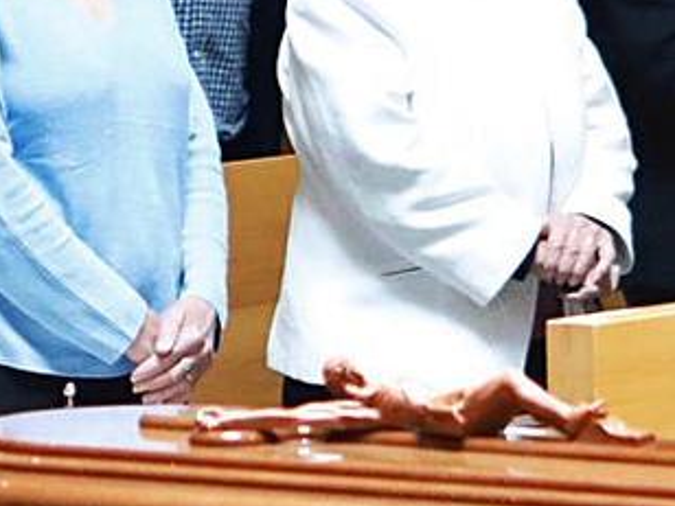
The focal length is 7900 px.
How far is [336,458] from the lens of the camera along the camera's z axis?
478 centimetres

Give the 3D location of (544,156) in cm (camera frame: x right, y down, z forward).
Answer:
(22, -10, 835)

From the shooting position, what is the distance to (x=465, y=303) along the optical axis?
8.29 meters

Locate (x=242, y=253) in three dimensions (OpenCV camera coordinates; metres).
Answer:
(-0.12, 0.00, 9.60)

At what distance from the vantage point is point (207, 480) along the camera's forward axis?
186 inches

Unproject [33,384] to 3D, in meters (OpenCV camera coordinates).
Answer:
(-0.30, 0.13, 7.81)

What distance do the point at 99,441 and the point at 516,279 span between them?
3.26 m

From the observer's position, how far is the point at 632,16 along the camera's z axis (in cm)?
893

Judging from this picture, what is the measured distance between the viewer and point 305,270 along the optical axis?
27.2 feet

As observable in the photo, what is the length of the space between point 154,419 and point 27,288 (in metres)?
2.56

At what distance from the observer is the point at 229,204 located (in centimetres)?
940

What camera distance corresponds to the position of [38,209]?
7.77m

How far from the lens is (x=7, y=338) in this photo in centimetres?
779

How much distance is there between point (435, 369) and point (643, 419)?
1209mm

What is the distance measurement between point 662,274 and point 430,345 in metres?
0.87

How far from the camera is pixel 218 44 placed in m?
9.90

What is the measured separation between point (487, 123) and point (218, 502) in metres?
3.60

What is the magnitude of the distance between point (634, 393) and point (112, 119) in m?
1.13
